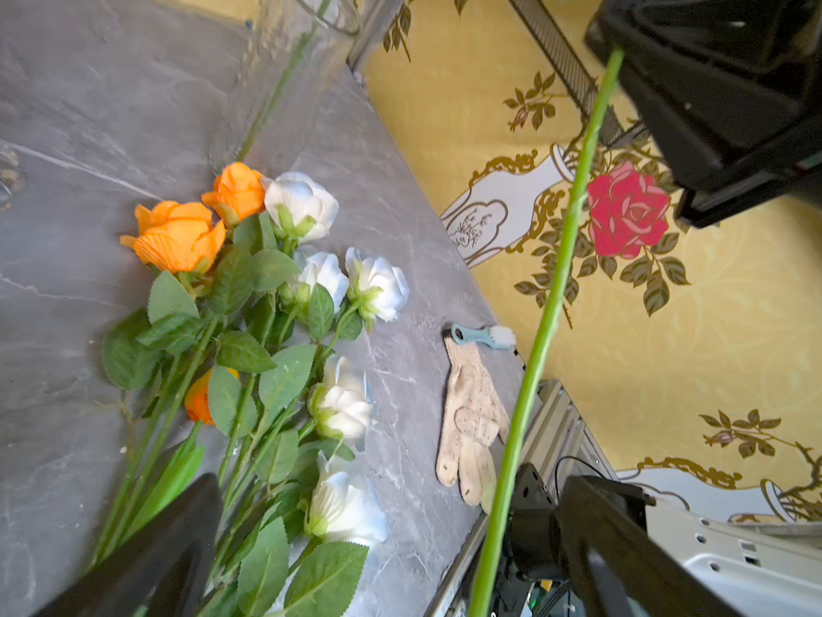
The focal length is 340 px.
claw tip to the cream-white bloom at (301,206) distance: 280 millimeters.
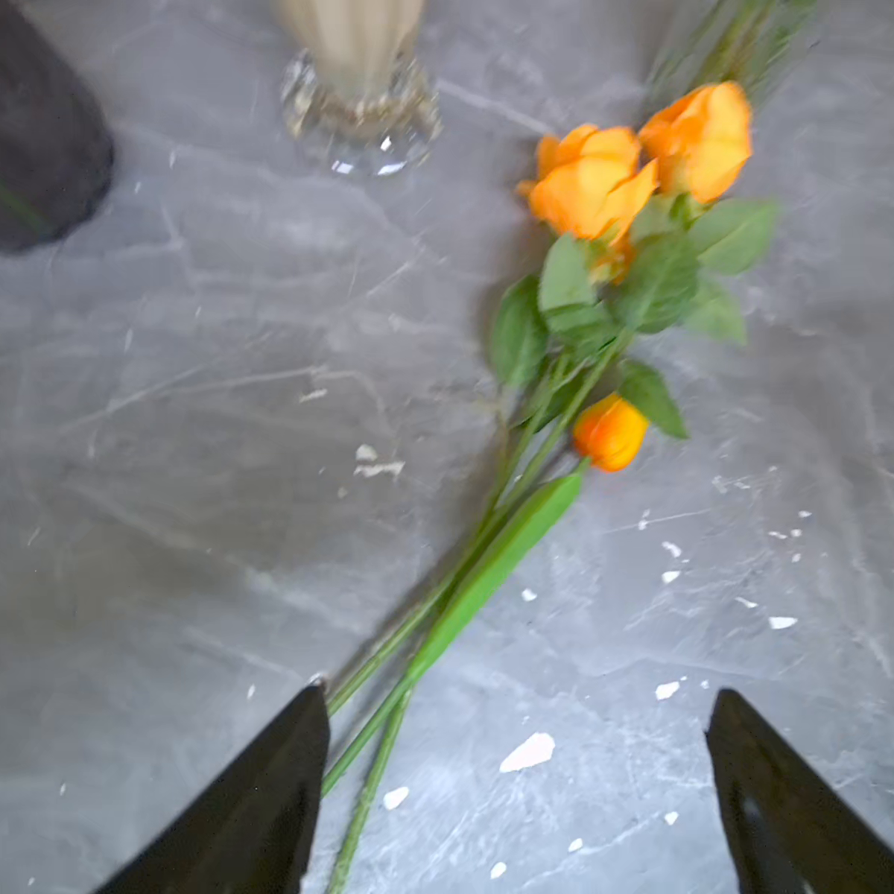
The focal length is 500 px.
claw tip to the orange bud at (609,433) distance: 177 millimeters.
